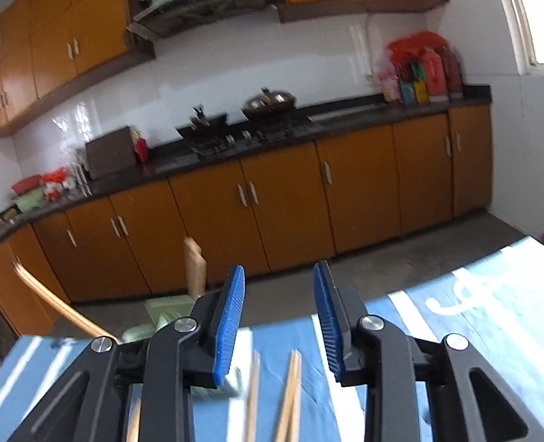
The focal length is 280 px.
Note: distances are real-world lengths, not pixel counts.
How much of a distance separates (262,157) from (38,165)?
2.102m

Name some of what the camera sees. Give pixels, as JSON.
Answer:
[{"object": "holder", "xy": [170, 312]}]

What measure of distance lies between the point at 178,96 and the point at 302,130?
0.942 m

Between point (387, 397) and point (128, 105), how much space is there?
217.5 centimetres

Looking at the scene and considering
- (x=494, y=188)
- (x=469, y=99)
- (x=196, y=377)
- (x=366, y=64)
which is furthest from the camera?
(x=366, y=64)

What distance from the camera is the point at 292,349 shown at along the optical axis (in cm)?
39.6

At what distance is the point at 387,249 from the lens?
5.297 feet

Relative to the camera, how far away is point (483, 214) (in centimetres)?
159.9

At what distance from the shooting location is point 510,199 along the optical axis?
1325 mm

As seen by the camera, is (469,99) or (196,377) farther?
(469,99)

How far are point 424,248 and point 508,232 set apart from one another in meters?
0.615

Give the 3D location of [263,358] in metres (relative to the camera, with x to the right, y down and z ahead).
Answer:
(-0.013, 0.206, 0.390)

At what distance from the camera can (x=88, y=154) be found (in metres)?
1.782

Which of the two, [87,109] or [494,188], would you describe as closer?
[494,188]

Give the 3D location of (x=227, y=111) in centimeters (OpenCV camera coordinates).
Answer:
(-30.7, -73.3, 180.1)

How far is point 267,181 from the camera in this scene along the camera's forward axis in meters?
1.414

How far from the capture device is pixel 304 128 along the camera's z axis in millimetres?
1473

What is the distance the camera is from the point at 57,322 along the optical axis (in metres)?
1.496
